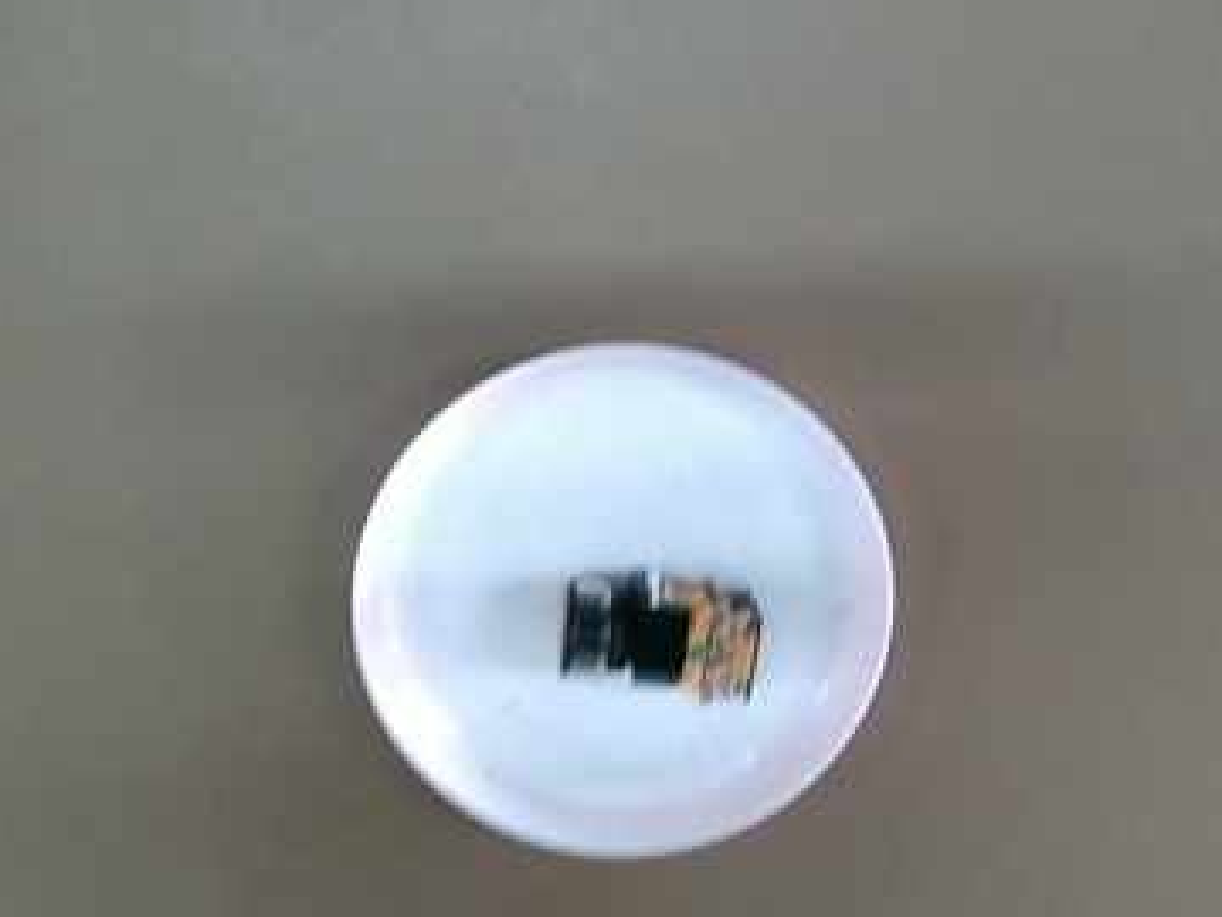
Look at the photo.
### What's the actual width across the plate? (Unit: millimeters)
about 184 mm

